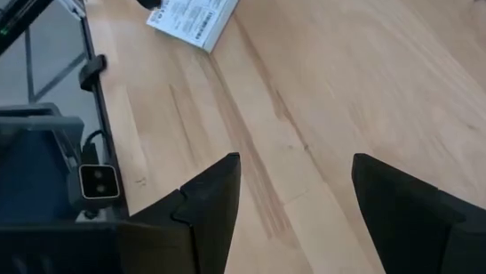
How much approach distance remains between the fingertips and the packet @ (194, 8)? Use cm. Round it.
The packet @ (194, 8): 28 cm.
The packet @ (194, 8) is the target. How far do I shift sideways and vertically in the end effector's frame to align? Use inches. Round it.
You'd move 4 in left and 2 in up.
